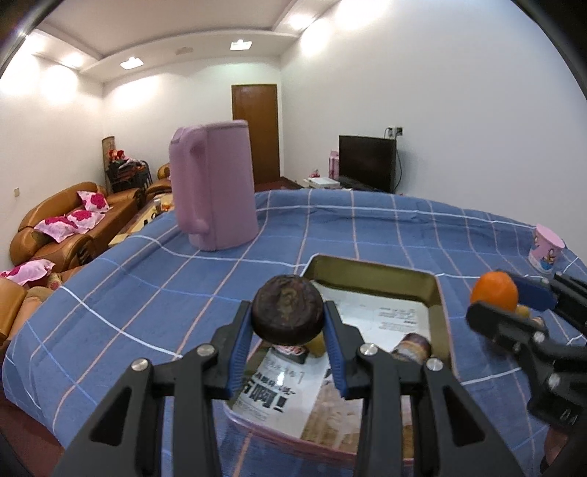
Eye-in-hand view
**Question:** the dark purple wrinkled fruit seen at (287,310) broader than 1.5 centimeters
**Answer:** yes

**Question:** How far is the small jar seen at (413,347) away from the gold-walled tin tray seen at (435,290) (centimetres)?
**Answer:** 8.6

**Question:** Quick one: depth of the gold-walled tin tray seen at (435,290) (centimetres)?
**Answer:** 20.0

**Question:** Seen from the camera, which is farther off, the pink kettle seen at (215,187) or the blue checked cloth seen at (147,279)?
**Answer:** pink kettle

